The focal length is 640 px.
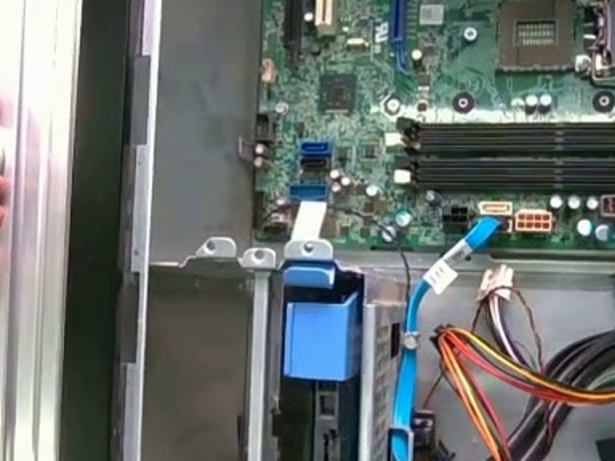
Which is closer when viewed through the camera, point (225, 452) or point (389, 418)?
point (389, 418)

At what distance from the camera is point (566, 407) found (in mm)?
326

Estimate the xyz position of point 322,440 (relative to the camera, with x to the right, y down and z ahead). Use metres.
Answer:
(0.005, 0.073, 0.215)

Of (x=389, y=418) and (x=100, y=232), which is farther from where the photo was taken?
(x=389, y=418)

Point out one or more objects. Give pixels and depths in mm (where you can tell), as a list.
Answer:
- disk [301, 448]: 217 mm
- blue flat cable [405, 373]

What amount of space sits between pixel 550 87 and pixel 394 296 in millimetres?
154

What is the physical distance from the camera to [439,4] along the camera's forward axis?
0.360m

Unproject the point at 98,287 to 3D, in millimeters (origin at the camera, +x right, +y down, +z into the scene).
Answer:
(-71, 20, 224)

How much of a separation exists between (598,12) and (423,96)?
0.102 metres

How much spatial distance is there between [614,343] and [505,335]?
5.4 cm

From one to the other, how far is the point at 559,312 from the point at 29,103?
0.368 m

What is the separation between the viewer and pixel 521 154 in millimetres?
334

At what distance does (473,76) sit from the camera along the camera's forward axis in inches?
13.78

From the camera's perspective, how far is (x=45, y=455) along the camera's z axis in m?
0.424

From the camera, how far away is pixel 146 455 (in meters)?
0.261

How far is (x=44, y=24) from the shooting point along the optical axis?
1.496ft

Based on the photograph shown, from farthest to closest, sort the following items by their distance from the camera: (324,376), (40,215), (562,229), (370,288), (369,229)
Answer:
1. (40,215)
2. (369,229)
3. (562,229)
4. (370,288)
5. (324,376)

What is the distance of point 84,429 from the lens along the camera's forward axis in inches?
8.63
